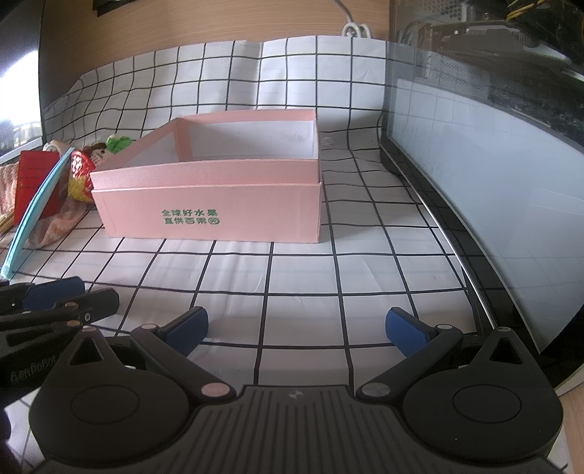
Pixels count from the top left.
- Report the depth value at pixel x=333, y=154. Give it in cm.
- Somewhere near 36.1 centimeters.
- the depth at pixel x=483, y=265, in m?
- Pixel x=483, y=265 sits about 0.140 meters away.
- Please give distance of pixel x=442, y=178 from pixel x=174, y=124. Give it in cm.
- roughly 32.7 centimeters
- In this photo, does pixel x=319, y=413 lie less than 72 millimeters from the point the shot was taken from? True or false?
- True
